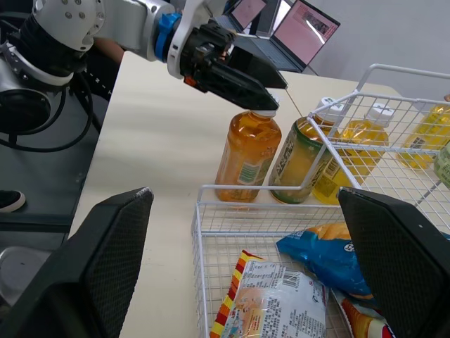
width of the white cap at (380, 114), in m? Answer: Approx. 0.026 m
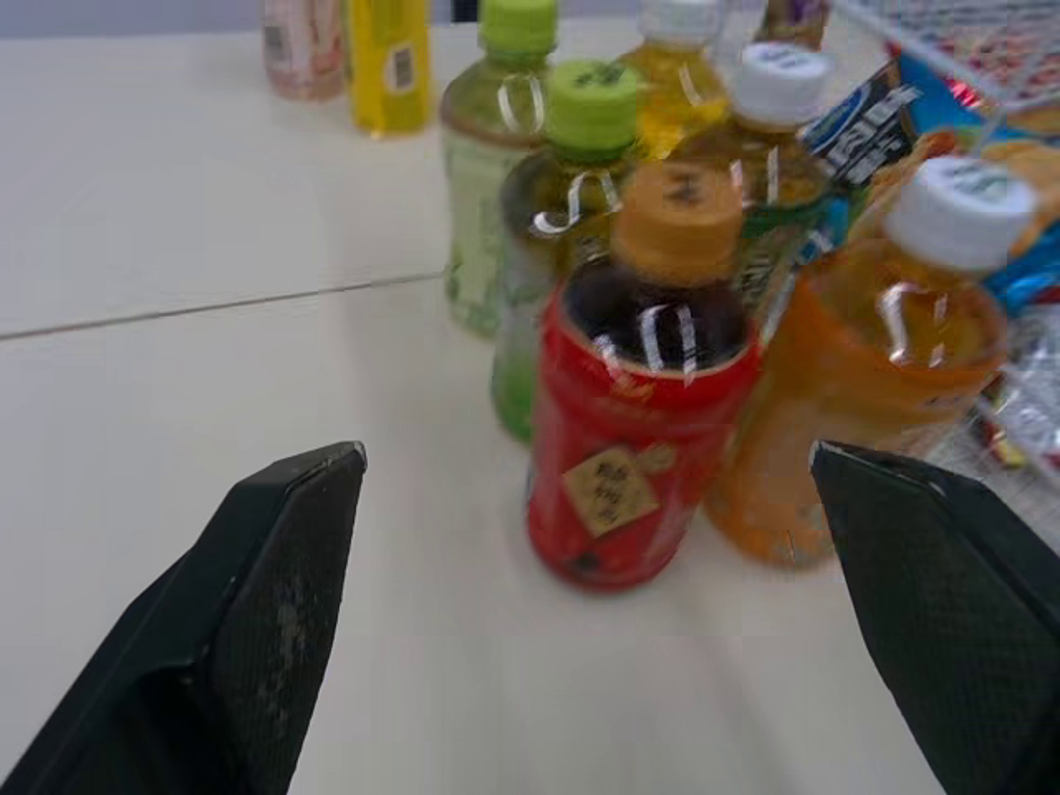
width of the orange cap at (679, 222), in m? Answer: Approx. 0.028 m
